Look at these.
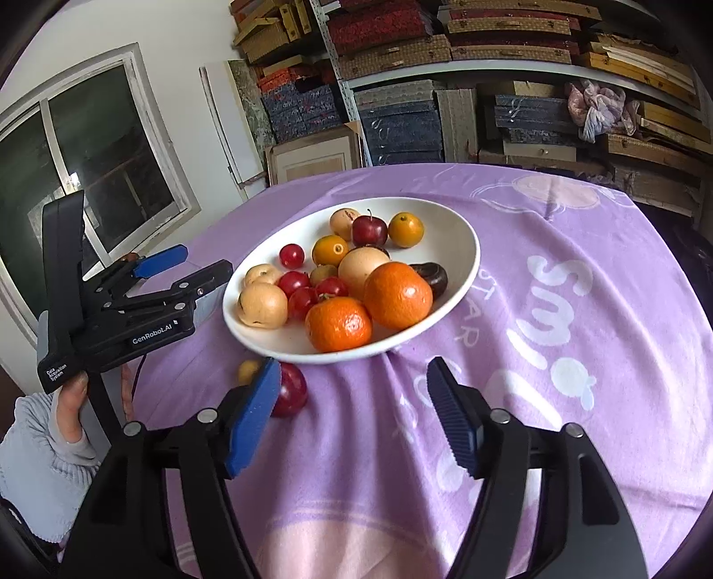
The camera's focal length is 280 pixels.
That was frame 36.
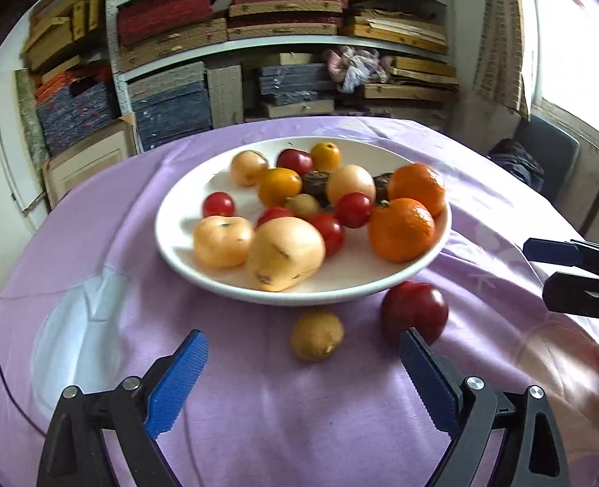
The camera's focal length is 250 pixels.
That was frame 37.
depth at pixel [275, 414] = 10.7 centimeters.
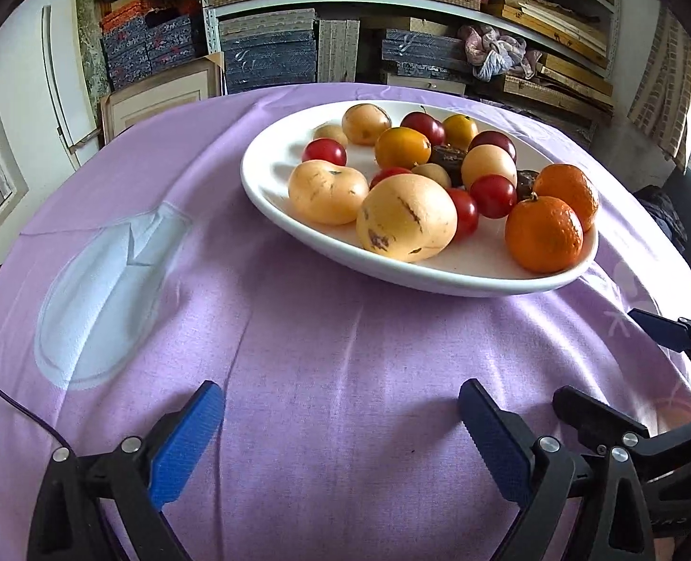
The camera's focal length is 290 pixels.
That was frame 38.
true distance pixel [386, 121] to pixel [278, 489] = 26.5 centimeters.
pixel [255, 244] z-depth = 16.4 centimeters.
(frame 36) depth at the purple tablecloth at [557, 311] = 18.3 centimeters.
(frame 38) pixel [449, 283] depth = 10.3 centimeters.
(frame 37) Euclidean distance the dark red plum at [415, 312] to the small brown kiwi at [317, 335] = 5.2 centimeters.
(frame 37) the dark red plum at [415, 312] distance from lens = 11.4 centimeters.
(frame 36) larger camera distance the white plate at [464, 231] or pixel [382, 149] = Pixel [382, 149].
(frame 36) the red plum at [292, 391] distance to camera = 16.8 centimeters.
